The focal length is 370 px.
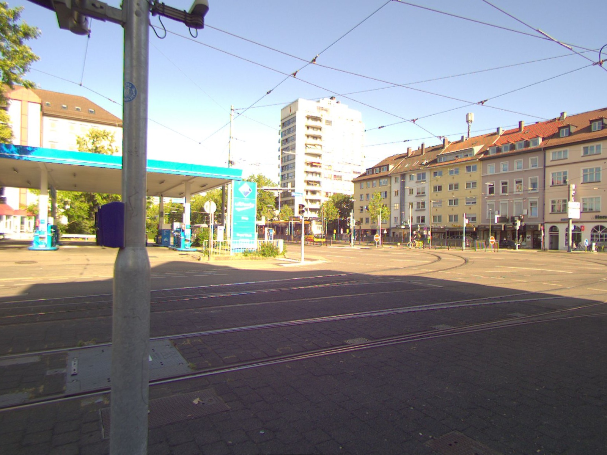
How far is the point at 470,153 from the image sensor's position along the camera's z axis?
2584 inches

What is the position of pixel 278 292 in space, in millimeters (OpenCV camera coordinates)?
(-559, 1364, 8150)

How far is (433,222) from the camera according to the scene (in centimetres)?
7019

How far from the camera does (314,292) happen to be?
26.9 feet

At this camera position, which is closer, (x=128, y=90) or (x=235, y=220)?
(x=128, y=90)

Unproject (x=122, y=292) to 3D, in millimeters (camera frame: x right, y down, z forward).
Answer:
(-3841, 1328, 7835)

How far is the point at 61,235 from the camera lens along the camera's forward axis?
140 ft

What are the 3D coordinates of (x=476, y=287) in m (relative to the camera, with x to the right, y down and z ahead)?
(4.36, 1.46, 9.53)

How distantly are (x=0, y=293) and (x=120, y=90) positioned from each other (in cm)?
851

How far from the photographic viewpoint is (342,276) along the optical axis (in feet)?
36.6

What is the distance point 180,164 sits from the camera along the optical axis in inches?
871

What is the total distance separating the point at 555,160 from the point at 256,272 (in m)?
57.3

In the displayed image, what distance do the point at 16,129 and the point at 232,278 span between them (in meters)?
52.2

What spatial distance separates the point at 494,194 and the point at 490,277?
56.8 m

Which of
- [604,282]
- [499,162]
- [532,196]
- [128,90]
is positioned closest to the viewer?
[128,90]

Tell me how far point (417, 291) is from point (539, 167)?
191 ft

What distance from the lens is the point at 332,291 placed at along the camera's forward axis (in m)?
8.52

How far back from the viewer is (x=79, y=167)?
21648 mm

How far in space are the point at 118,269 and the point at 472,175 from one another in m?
64.0

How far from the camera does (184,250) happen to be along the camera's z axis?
893 inches

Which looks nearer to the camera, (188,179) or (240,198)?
(240,198)

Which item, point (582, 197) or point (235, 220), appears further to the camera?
point (582, 197)

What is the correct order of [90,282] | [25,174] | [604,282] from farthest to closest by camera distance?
[25,174] > [604,282] > [90,282]
